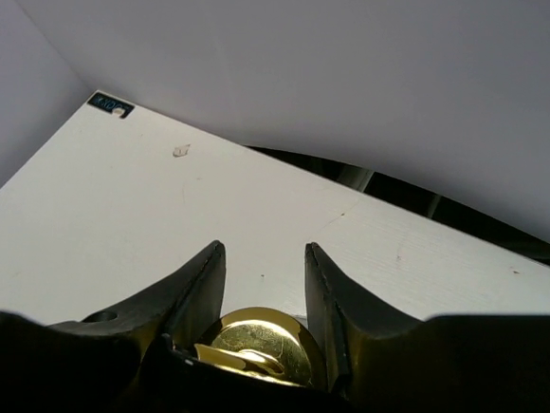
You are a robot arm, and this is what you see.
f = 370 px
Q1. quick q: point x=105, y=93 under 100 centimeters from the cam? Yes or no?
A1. yes

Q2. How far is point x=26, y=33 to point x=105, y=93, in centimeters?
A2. about 15.2 centimeters

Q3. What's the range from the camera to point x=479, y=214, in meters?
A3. about 0.484 meters

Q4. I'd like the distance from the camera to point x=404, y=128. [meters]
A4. about 0.434 meters

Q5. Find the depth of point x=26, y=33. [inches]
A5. about 25.0 inches

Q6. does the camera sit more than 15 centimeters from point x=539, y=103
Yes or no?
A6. yes

